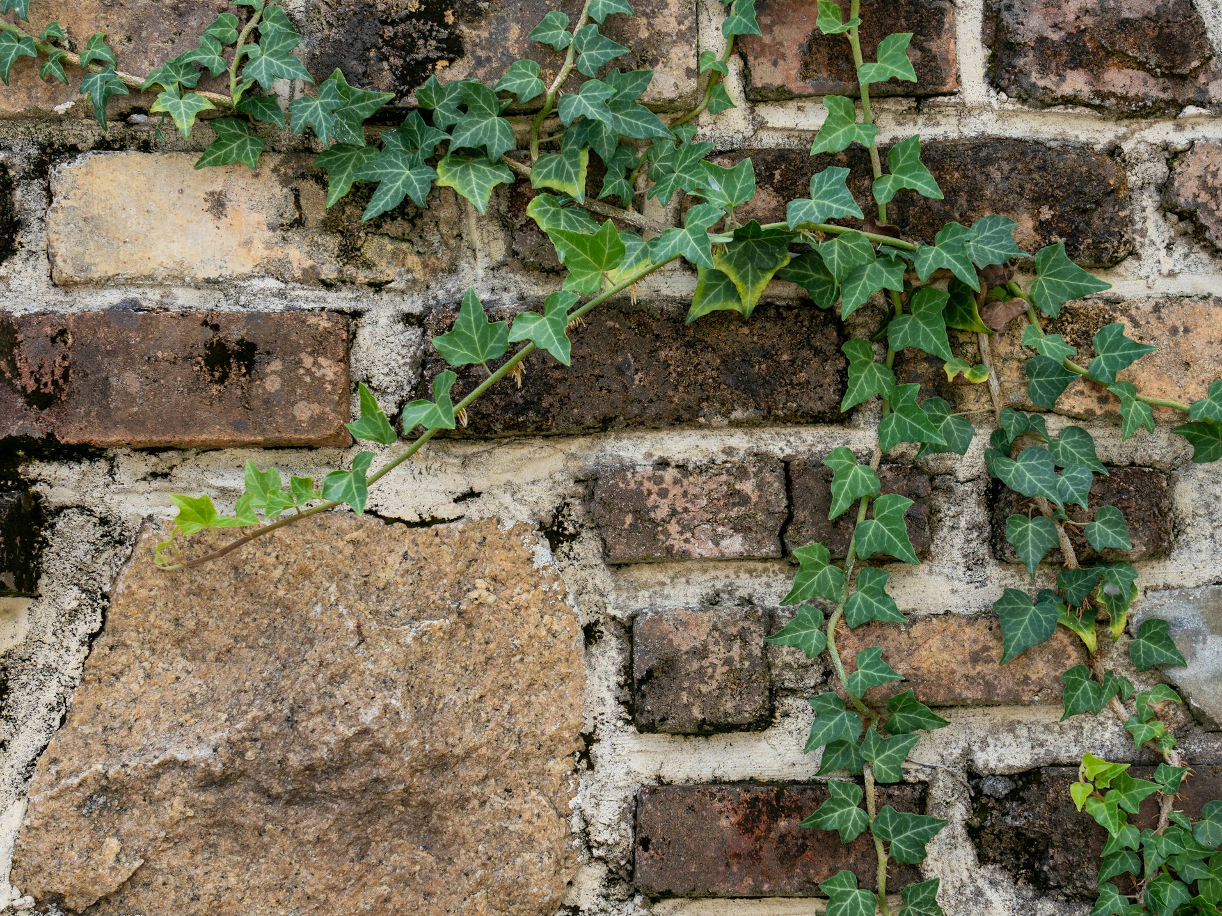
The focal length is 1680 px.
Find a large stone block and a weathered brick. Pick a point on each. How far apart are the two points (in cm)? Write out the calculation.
Large stone block: pixel (321, 735), depth ≈ 76.8 cm
Weathered brick: pixel (114, 377), depth ≈ 77.4 cm
Offset across the image ≈ 19.0 cm
Depth offset = 77.4 − 76.8 = 0.6 cm
Distance = √(offset across the image² + depth offset²) = √(19.0² + 0.6²) = 19.0 cm
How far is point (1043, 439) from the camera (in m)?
0.789
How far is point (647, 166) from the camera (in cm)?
78.3
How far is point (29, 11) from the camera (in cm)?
78.6
